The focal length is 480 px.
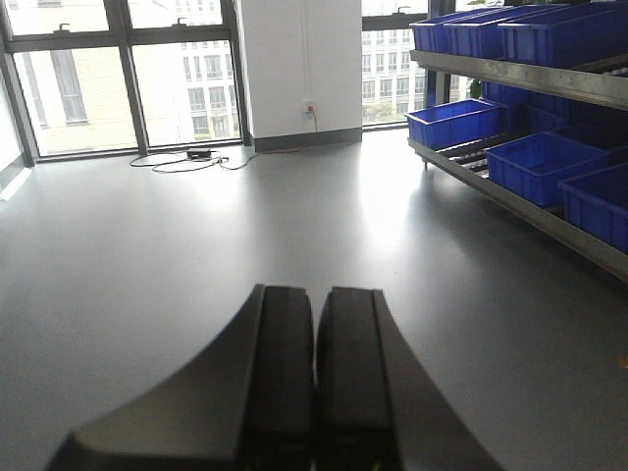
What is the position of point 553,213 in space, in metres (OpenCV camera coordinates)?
(0.940, -0.004, 1.824)

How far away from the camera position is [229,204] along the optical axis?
2754 mm

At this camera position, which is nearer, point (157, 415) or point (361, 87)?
point (157, 415)

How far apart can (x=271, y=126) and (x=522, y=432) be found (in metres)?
2.89

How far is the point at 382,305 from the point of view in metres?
0.12

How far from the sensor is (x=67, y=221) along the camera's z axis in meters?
2.71

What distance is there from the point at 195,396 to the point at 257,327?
25mm

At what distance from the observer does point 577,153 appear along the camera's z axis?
196.8cm

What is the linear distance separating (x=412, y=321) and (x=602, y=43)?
1.18m

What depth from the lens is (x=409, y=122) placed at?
2.89 metres

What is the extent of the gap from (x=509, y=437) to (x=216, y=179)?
2.43 m

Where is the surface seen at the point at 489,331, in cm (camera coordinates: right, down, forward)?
(58.7, 36.8, 153.1)

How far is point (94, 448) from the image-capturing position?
0.06m

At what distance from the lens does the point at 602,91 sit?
1470 mm

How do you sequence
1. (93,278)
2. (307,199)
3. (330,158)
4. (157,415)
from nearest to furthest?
(157,415), (93,278), (307,199), (330,158)

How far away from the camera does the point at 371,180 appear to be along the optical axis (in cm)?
294.6

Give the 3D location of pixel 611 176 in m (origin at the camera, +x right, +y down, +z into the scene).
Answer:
(1.087, -0.135, 1.713)

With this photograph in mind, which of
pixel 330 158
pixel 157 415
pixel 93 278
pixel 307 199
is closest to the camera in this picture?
pixel 157 415

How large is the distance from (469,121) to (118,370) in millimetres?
2106

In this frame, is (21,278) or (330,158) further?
(330,158)

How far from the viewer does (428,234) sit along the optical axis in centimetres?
220.4

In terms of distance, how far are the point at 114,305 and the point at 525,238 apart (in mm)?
1705

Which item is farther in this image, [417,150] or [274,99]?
[274,99]
